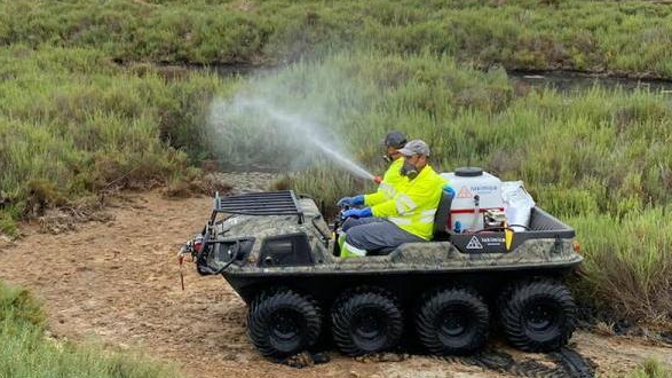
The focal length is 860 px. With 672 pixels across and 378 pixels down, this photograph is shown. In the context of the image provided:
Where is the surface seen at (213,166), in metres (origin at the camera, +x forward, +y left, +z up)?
(14.61, 2.10, 0.38)

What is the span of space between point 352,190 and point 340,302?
475cm

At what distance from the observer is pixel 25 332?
6.30m

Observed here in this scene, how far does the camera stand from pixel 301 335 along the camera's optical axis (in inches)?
295

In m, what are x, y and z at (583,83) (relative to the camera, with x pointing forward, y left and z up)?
(23.61, -6.44, 2.79)

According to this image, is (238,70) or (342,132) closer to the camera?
(342,132)

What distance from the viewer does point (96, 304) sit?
350 inches

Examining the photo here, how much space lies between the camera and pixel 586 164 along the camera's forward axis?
40.5ft

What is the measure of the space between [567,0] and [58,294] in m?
29.5

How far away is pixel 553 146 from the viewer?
42.0 ft

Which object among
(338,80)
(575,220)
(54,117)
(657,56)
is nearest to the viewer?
(575,220)

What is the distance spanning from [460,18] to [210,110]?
48.0 feet

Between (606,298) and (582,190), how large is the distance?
2.58 metres

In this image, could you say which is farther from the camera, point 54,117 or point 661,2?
point 661,2

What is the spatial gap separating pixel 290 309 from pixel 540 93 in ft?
41.2

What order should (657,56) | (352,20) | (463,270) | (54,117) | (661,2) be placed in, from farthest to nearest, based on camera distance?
(661,2)
(352,20)
(657,56)
(54,117)
(463,270)

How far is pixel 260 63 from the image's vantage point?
1056 inches

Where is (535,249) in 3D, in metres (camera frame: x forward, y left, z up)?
(7.71, -1.70, -0.52)

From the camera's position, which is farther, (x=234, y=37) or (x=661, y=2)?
(x=661, y=2)

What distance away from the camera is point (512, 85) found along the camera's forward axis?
730 inches

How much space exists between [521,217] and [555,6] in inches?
1069

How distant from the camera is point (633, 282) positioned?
8.92 meters

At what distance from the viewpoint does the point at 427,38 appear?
26643 mm
